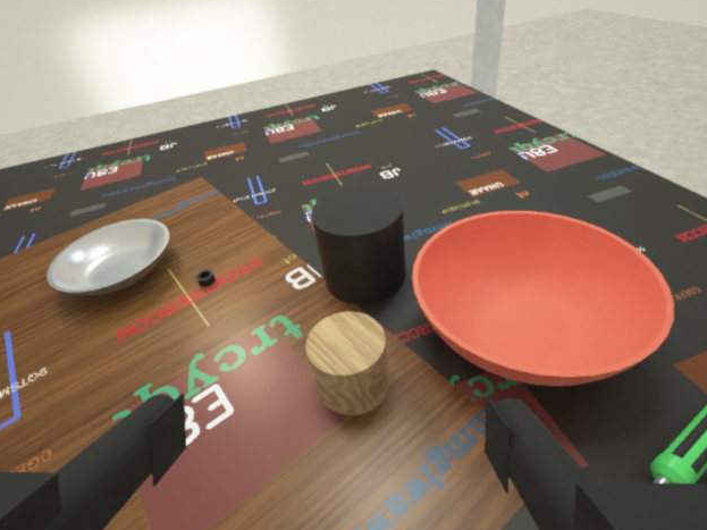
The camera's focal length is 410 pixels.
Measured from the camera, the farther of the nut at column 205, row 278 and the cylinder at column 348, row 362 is the nut.
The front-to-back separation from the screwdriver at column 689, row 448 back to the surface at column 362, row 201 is 9.9 centimeters.
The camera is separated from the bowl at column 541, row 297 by 26.5 centimeters.
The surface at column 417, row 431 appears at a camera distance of 21.0 centimeters.
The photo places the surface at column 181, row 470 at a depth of 20.9 centimeters.
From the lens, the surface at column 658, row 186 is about 35.2 centimeters away.
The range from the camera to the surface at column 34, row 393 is 25.8 centimeters.
